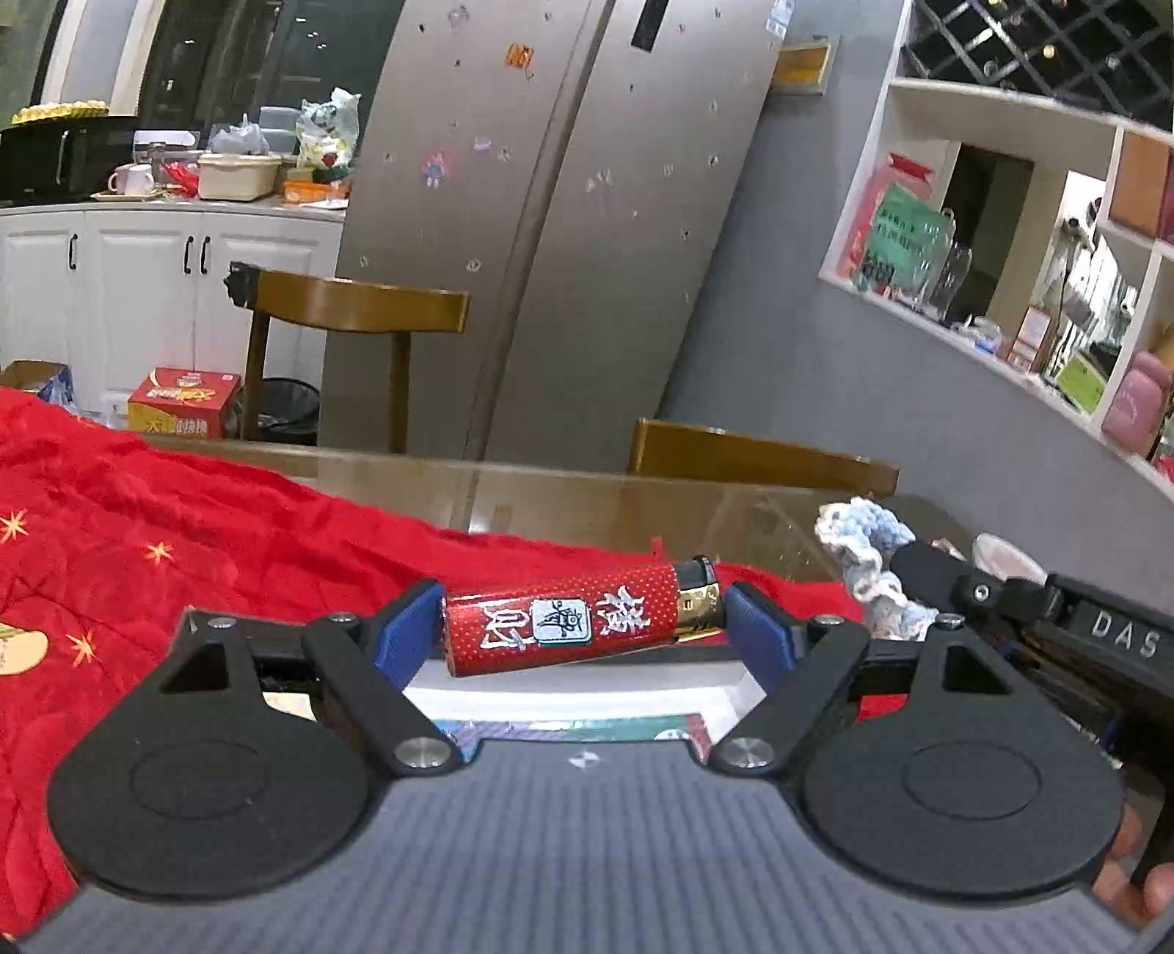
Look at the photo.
Suppose a sheet of paper hides the photo's left half. Would most of the box at <181, 402> be hidden?
[a] yes [b] no
a
Is a leftward sweep from the image centre the one that risks meeting the red cloth at <250, 541>?
[a] no [b] yes
b
